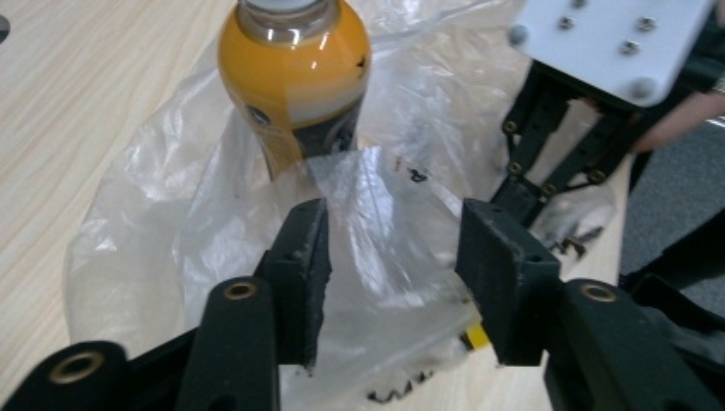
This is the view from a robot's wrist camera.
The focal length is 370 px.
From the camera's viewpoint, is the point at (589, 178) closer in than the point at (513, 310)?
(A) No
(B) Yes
A
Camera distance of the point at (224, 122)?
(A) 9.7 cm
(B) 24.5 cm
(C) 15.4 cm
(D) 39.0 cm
B
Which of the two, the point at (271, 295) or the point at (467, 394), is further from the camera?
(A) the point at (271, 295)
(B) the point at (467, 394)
B
